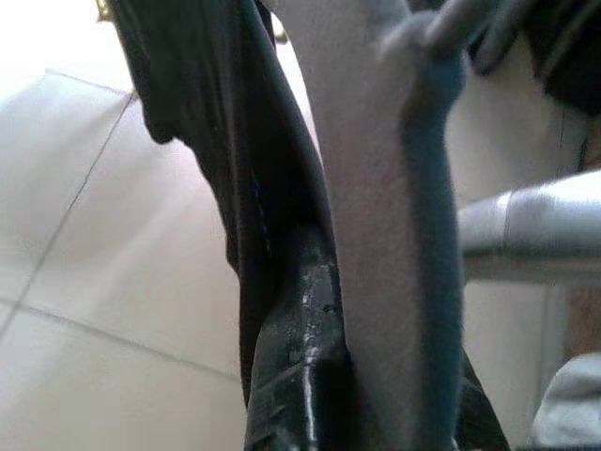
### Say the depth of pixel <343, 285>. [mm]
60 millimetres

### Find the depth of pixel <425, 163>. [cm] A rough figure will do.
6 centimetres

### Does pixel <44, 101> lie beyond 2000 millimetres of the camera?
no

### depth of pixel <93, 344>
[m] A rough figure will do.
0.78 metres

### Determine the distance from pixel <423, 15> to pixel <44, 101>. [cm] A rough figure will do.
112 centimetres

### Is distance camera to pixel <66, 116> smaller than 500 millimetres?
no

